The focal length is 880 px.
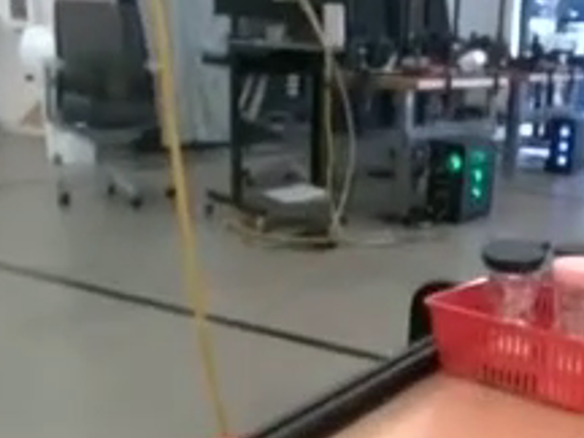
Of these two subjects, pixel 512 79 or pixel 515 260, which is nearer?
pixel 515 260

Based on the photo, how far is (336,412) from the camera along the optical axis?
0.56 m

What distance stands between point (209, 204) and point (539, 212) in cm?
183.0

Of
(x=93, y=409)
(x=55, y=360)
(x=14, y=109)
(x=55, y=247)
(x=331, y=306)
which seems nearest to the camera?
(x=93, y=409)

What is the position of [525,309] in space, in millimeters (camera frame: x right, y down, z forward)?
(171, 65, 631)

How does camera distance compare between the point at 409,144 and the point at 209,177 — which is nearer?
the point at 409,144

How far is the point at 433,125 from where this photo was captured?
16.679ft

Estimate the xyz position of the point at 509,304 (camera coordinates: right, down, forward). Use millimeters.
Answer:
(159, 61, 633)

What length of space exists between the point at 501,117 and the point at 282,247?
174.5cm

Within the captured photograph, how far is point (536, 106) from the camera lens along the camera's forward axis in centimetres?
519.4

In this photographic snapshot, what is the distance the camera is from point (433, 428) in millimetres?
556

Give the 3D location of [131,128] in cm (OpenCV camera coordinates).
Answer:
(-86.7, -49.8, 554.0)

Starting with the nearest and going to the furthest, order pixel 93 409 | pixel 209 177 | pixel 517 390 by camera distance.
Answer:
1. pixel 517 390
2. pixel 93 409
3. pixel 209 177

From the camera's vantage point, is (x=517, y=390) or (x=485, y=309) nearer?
(x=517, y=390)

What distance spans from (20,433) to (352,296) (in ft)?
4.97

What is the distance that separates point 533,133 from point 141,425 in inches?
139.28

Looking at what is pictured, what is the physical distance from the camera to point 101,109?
558.3 cm

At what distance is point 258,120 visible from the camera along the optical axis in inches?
204.42

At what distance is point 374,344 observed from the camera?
10.038 feet

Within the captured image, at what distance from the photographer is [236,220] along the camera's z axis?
4.89 metres

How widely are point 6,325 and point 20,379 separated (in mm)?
511

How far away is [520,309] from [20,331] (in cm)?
279.5

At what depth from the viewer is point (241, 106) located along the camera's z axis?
470.7 centimetres
